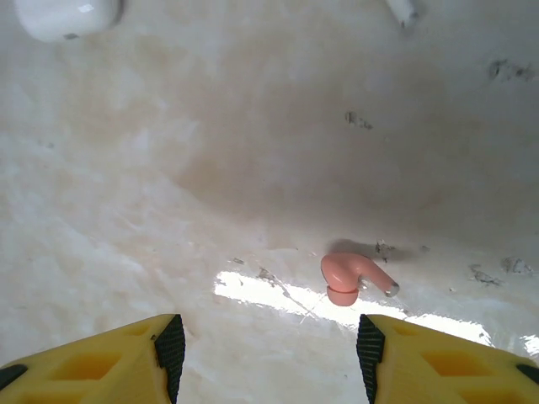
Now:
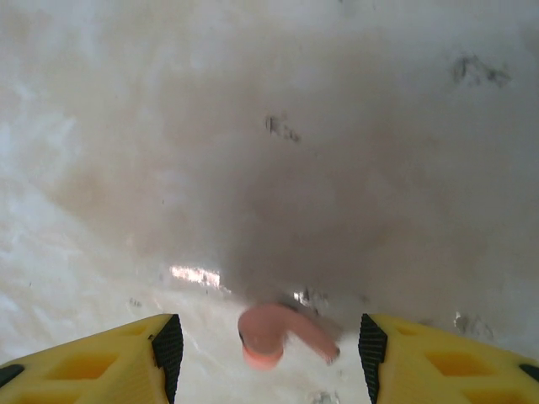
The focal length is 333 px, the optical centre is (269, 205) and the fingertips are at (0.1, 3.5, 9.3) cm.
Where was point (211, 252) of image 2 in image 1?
[301, 216]
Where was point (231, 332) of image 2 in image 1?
[315, 280]
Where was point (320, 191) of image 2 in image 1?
[387, 165]
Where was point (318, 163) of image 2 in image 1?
[386, 144]
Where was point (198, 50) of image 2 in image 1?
[295, 68]
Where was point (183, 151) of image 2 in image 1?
[281, 141]
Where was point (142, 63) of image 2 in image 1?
[253, 79]
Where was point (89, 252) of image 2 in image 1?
[204, 221]
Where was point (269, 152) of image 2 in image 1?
[347, 138]
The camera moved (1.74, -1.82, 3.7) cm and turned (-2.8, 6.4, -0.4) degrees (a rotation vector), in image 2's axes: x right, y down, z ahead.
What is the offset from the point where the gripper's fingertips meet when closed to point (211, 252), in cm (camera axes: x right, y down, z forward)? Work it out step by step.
Match in image 1: (301, 216)
Lens distortion: small
Without the rotation = (301, 216) rotated by (2.8, -6.4, 0.4) degrees = (264, 200)
Shift in x = 264 - 211 = 53 px
Pixels from centre = 264 - 269 = -5 px
Depth = (focal length * move right - pixels from centre * move ahead) / shift = (333 * 1.74 - (-5) * 3.7) / 53 = (579.42 - (-18.5)) / 53 = 597.92 / 53 = 11.3 cm
Right of the camera = (x - centre x) * depth / focal length = (211 - 269) * 11.3 / 333 = -2.0 cm
Down from the camera = (y - centre y) * depth / focal length = (252 - 205) * 11.3 / 333 = 1.6 cm
Offset = (right, down, depth) - fingertips = (-2.0, 1.6, 11.3) - (0.1, 3.5, 9.3) = (-2.1, -1.9, 2.0) cm
If I closed now, would that point be between the fingertips? no
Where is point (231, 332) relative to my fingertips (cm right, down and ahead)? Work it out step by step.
Match in image 1: (315, 280)
Lens distortion: small
Without the rotation = (315, 280) rotated by (2.8, -6.4, 0.4) degrees = (277, 263)
Shift in y = 263 - 332 = -69 px
Pixels from centre = 263 - 205 = 58 px
Depth = (focal length * move down - pixels from centre * move ahead) / shift = (333 * (-1.82) - 58 * 3.7) / (-69) = (-606.06 - 214.6) / (-69) = -820.66 / (-69) = 11.9 cm
Right of the camera = (x - centre x) * depth / focal length = (231 - 269) * 11.9 / 333 = -1.4 cm
Down from the camera = (y - centre y) * depth / focal length = (332 - 205) * 11.9 / 333 = 4.5 cm
Offset = (right, down, depth) - fingertips = (-1.4, 4.5, 11.9) - (0.1, 3.5, 9.3) = (-1.5, 1.0, 2.6) cm
If I closed now, would that point be between the fingertips? no
